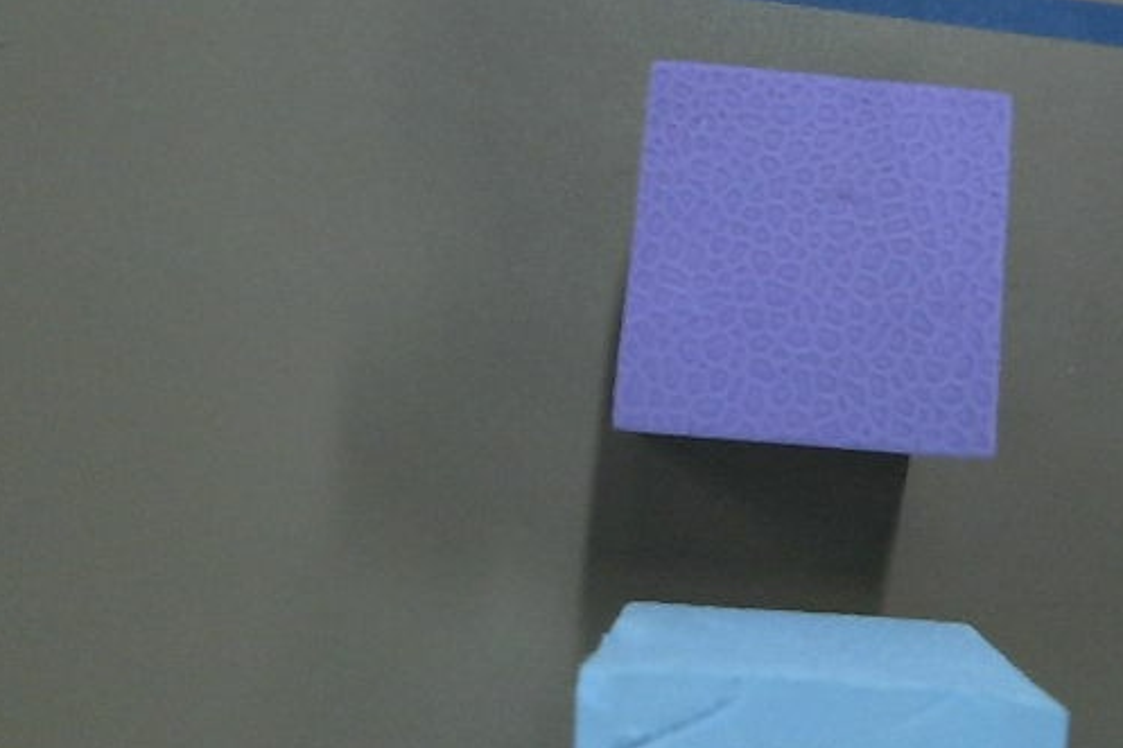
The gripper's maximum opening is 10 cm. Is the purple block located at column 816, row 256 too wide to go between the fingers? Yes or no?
no

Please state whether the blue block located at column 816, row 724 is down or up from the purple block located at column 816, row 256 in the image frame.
down

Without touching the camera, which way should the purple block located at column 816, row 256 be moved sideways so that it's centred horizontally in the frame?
left

